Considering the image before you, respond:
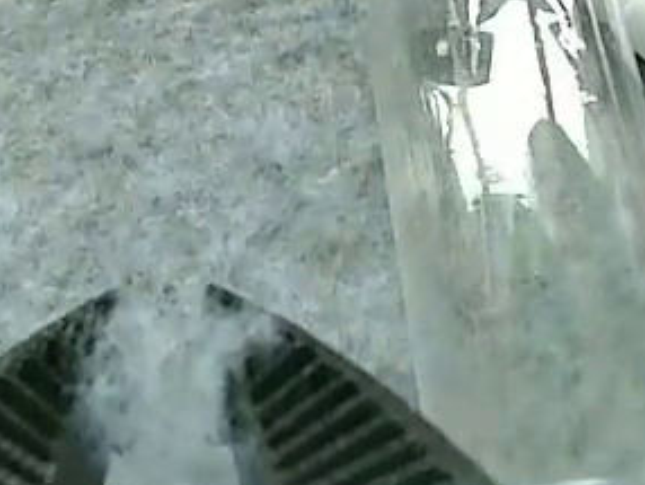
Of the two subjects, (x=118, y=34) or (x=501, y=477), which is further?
(x=118, y=34)

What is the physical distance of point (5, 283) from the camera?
6.88 inches

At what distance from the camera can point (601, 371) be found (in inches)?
7.03

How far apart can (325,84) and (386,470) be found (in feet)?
0.352

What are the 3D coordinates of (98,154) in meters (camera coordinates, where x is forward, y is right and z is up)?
(0.185, -0.041, 0.016)

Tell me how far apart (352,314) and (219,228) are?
2.8cm

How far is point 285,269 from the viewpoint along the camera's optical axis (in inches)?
7.09

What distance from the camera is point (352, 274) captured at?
0.181 m

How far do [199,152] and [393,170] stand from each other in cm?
3.6

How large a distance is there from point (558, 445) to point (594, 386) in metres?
0.012

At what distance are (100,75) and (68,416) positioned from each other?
97 mm

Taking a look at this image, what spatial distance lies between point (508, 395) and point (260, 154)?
60 mm

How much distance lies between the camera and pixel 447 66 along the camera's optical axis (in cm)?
19.2

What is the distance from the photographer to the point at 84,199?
18.2cm

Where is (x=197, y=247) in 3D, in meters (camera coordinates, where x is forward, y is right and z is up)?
(0.180, -0.022, -0.001)

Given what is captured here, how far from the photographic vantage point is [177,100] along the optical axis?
19.0 cm

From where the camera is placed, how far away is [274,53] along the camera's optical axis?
196 millimetres

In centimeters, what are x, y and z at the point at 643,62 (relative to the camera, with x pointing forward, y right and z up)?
(20.1, 6.0, 3.4)

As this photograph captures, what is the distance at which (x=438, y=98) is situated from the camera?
0.192 m
